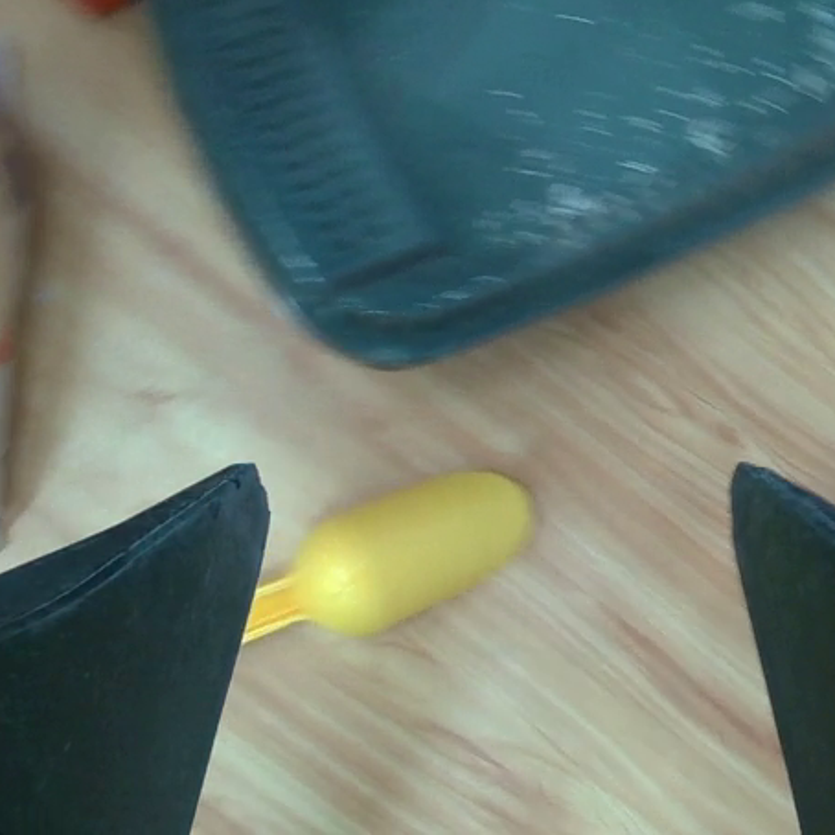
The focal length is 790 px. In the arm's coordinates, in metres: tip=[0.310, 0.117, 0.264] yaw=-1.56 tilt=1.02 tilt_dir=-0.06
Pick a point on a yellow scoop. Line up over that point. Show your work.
Yellow scoop: pixel (422, 541)
Where the gripper would land: (436, 493)
Offset right in the picture ~ -0.007 m
Offset up in the picture ~ -0.022 m
Picture right, in the arm's axes = (cos(yaw), sin(yaw)) = (cos(-1.56), sin(-1.56)) = (0.011, -1.000)
Picture up, in the arm's axes = (-sin(yaw), cos(yaw)) = (1.000, 0.011)
Move = offset right * picture right + offset up * picture up = -0.007 * (0.011, -1.000) + (-0.022) * (1.000, 0.011) = (-0.022, 0.007) m
Target = tip + move = (0.310, 0.117) + (-0.022, 0.007) = (0.288, 0.124) m
Length of the move = sqrt((-0.022)**2 + 0.007**2) = 0.023 m
Lined up to begin with (within 0.02 m)? 0.023 >= 0.02, so no
